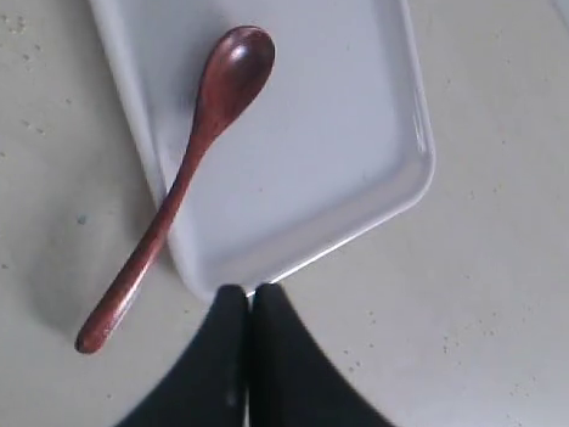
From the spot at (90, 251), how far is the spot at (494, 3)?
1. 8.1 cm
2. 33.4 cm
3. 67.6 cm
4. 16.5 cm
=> 2
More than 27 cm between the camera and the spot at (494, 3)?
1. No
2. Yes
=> 2
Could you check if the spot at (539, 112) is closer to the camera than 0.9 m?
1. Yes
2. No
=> 1
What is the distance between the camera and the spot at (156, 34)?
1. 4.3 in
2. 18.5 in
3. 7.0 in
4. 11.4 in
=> 4
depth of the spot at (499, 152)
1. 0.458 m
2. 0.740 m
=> 1
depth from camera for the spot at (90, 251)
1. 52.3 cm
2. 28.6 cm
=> 2
